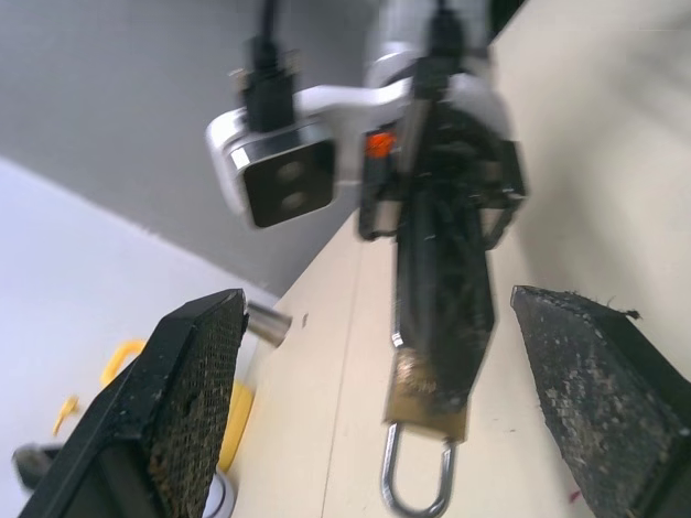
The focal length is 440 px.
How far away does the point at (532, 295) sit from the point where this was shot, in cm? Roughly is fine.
Somewhere near 10 cm.
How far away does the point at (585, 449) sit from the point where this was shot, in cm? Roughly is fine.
Somewhere near 7 cm.
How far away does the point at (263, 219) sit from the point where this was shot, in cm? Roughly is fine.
Somewhere near 17 cm.
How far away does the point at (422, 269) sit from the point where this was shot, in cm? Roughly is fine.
Somewhere near 13 cm.
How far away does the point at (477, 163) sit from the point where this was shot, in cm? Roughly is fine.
Somewhere near 15 cm.
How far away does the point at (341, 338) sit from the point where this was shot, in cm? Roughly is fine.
Somewhere near 46 cm.
